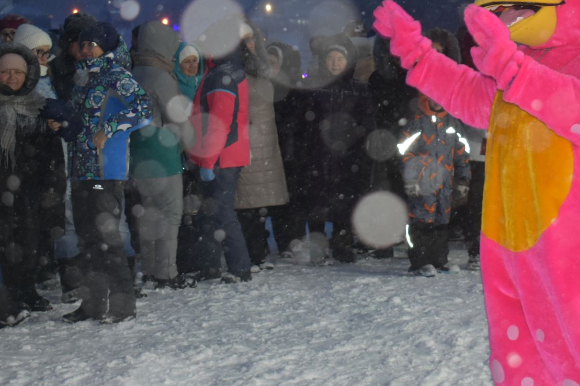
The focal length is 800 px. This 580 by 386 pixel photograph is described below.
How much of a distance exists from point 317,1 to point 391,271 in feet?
89.0

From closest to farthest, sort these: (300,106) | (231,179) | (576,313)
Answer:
(576,313)
(231,179)
(300,106)

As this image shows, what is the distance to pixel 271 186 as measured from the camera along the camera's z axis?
6768 millimetres

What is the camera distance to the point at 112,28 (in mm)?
4930

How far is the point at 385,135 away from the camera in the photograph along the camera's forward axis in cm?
664

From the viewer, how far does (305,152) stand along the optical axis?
24.2 ft

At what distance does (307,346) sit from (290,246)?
3.39 metres

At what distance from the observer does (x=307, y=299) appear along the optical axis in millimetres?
5530

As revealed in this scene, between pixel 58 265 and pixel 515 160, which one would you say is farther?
pixel 58 265

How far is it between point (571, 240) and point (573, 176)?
17cm

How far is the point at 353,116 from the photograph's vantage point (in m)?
7.18

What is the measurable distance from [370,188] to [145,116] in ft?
8.64

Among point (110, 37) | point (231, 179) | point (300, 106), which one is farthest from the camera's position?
point (300, 106)

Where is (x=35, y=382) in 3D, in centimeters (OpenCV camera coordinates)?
(-116, 87, 382)

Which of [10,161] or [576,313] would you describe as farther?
[10,161]

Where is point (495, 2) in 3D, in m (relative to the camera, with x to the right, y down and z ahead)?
(0.59, -0.54, 2.22)

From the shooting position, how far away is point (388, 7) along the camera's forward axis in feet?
7.68

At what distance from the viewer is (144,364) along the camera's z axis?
4064 millimetres

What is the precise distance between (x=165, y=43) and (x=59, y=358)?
2.59 metres

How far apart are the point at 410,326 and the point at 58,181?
2500 mm

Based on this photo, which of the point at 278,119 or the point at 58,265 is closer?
the point at 58,265

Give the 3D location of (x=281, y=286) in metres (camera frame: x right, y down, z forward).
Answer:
(-0.06, 0.69, 6.00)

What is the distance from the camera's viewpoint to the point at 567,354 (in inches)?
84.6
